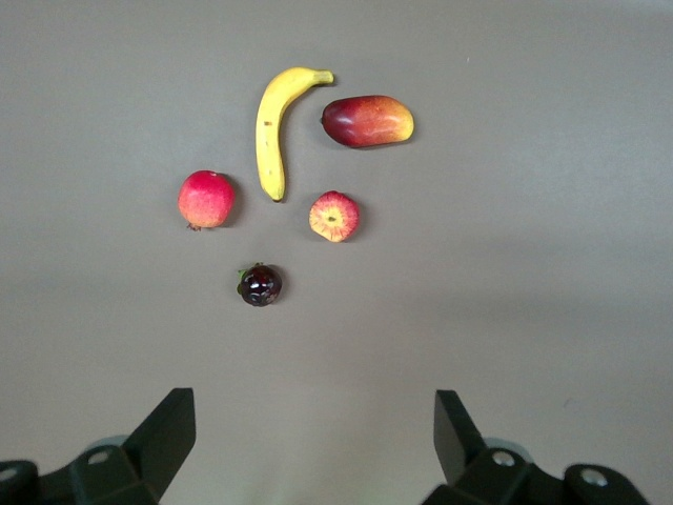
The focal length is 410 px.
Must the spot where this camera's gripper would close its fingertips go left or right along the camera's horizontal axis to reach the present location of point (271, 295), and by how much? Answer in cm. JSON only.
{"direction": "left", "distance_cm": 8.8}

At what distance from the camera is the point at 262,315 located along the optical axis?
0.635 m

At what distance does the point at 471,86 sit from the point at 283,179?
0.290 m

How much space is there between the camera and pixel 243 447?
2.214 ft

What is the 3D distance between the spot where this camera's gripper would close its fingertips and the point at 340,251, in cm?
45.0

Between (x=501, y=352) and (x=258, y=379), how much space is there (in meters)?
0.381

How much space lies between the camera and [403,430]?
64.8 cm

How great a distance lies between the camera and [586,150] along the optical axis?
1.838 ft

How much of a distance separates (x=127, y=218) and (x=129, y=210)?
12 millimetres

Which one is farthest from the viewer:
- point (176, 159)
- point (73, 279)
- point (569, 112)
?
point (73, 279)

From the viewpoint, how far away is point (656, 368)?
602mm

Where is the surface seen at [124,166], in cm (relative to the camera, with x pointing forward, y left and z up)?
(61.1, 32.5, 13.6)

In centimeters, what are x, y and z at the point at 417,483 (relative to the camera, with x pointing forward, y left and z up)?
(66.1, -12.8, -37.0)

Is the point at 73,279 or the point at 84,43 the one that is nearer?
the point at 84,43

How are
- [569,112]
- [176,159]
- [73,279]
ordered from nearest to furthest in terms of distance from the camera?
1. [569,112]
2. [176,159]
3. [73,279]

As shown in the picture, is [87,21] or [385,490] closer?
[87,21]

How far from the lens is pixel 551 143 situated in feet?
1.844

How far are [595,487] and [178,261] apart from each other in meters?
0.622

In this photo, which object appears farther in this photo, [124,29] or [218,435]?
[218,435]

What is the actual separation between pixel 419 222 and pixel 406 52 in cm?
23.5

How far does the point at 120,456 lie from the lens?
0.106m

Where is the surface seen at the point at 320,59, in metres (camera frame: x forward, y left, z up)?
(0.566, 0.027, 0.275)

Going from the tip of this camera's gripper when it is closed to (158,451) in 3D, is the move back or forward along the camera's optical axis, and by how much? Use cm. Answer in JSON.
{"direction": "back", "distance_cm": 4.3}

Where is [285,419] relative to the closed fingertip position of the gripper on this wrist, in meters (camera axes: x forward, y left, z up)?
(0.496, 0.078, -0.201)

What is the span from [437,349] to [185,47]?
576mm

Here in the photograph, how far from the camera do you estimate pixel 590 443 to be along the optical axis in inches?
24.68

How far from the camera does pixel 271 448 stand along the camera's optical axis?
26.41 inches
